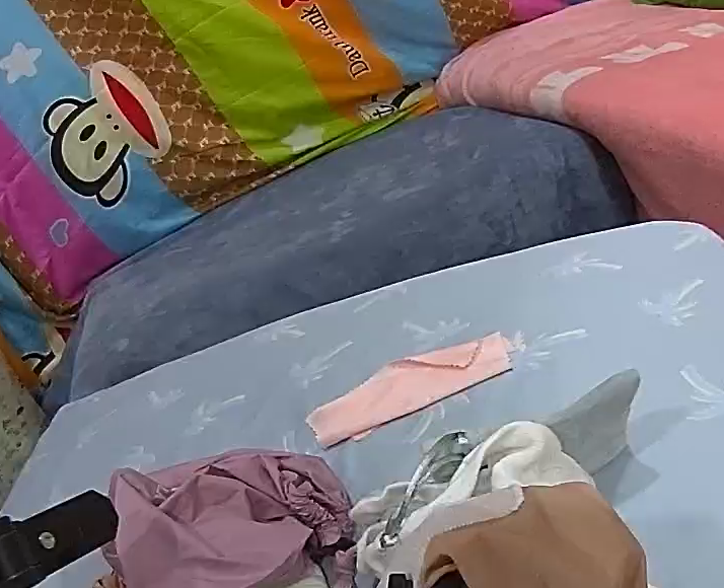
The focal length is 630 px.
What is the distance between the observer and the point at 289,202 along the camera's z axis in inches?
36.20

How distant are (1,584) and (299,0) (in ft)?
3.105

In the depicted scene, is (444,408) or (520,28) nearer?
(444,408)

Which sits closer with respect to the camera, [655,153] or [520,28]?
[655,153]

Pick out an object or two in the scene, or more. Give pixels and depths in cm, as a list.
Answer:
- tan stocking (559, 583): 12.0 cm

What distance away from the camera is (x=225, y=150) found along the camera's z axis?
0.976 metres

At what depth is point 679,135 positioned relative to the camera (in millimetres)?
529

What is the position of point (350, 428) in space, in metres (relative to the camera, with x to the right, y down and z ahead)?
(-0.007, 0.082, 0.381)

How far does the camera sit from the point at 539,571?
121mm

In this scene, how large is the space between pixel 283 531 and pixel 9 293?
0.860 m

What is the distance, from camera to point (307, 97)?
0.979 m

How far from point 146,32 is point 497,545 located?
931 mm

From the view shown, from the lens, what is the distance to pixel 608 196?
28.89 inches

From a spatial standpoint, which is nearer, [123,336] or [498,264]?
[498,264]

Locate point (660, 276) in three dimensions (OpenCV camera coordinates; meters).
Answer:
(0.201, -0.020, 0.397)

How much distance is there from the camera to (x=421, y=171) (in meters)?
0.805

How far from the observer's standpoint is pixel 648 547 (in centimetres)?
23.2

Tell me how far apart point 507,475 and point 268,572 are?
109 millimetres
